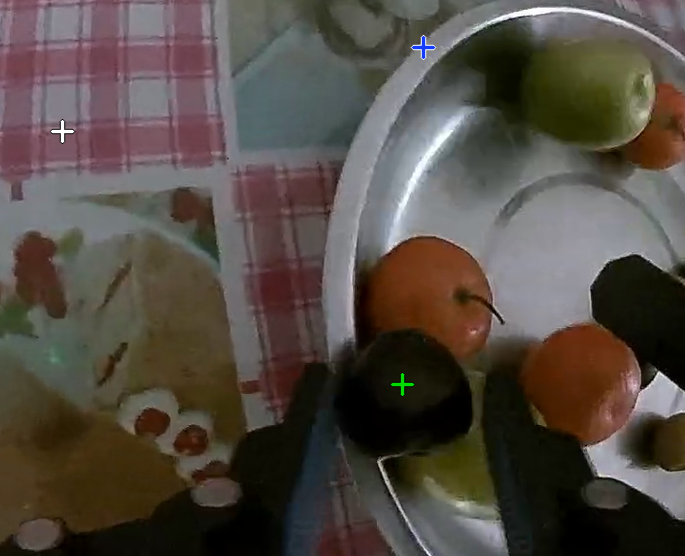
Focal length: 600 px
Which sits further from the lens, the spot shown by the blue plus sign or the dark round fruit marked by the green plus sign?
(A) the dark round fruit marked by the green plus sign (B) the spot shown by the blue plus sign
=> B
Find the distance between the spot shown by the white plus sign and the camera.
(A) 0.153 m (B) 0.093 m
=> A
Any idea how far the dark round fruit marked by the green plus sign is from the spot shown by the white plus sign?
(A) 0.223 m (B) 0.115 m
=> B
